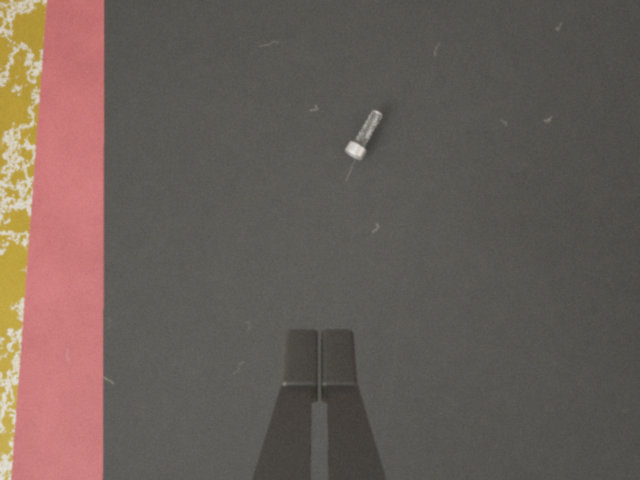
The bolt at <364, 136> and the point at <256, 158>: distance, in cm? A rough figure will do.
Roughly 6cm
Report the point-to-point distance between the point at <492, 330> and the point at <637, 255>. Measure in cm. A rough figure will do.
Roughly 7cm
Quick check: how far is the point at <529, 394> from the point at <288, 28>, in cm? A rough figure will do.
Roughly 21cm
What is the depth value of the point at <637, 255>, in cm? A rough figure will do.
Roughly 18cm
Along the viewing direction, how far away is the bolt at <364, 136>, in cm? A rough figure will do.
Roughly 20cm
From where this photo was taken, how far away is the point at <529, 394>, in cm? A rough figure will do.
Roughly 18cm
